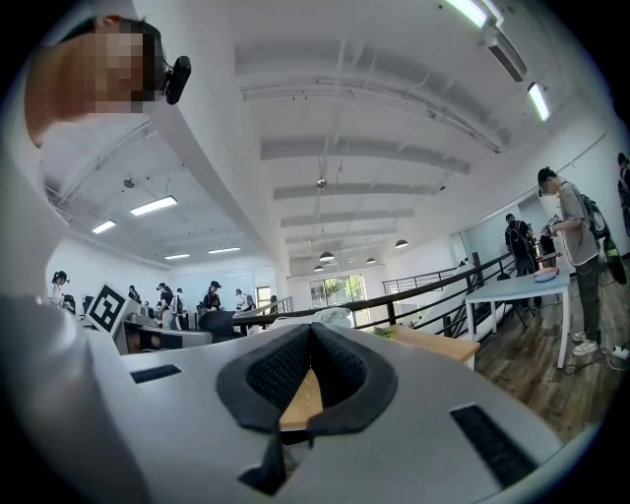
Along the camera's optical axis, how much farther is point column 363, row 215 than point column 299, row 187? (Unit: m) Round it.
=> 1.7
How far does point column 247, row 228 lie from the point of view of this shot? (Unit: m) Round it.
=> 2.1
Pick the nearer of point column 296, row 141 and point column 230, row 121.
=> point column 230, row 121
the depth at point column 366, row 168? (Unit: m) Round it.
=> 3.3
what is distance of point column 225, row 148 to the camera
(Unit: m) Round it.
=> 1.2
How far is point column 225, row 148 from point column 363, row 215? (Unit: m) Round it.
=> 5.0
